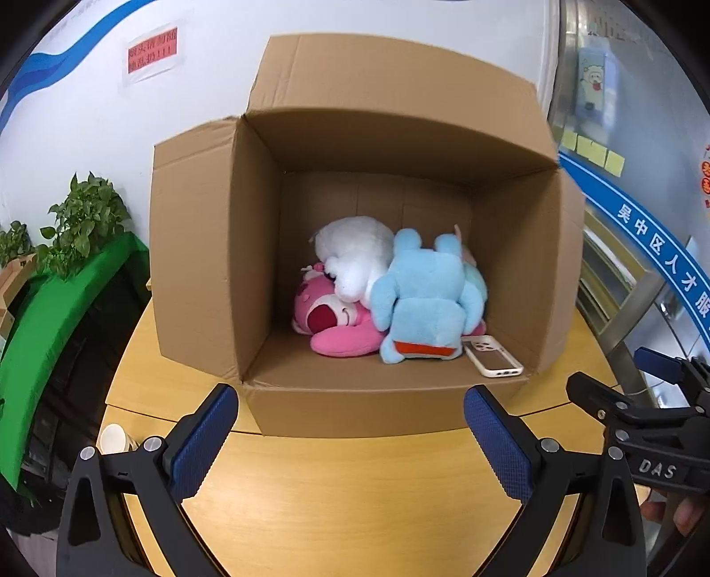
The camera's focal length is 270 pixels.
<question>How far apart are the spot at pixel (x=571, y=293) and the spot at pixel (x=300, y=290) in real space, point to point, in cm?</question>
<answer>50.1cm</answer>
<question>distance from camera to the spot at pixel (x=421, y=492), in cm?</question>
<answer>36.9cm</answer>
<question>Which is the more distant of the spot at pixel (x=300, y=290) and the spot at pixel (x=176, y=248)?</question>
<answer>The spot at pixel (x=300, y=290)</answer>
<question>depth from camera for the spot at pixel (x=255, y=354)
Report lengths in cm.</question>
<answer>40.3cm</answer>
